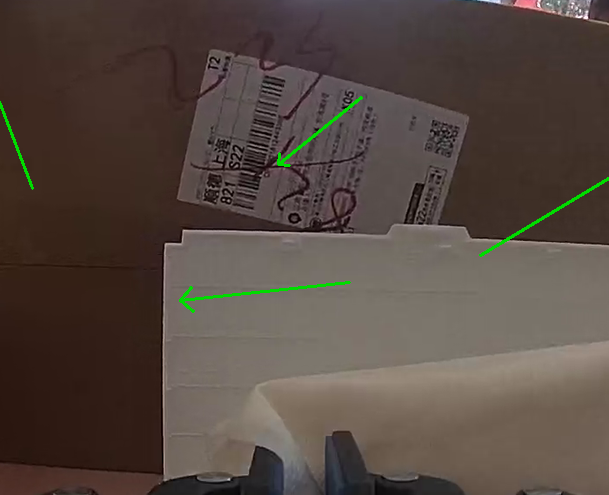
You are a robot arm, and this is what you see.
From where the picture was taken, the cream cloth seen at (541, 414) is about 15.6 centimetres away.
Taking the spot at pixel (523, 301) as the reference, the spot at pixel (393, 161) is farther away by 5.2 centimetres.
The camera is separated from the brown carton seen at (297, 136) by 31.0 centimetres.
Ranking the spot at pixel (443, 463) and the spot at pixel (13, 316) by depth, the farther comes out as the spot at pixel (13, 316).
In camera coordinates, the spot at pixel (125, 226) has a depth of 31.8 centimetres.
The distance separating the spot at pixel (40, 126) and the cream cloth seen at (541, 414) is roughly 26.0 centimetres.
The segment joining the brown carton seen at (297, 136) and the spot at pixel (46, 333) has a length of 17.2 centimetres.
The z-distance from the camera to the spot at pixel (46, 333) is 33.6 centimetres.
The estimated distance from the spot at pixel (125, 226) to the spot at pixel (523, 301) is 19.2 centimetres.
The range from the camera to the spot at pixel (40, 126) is 29.9 centimetres.
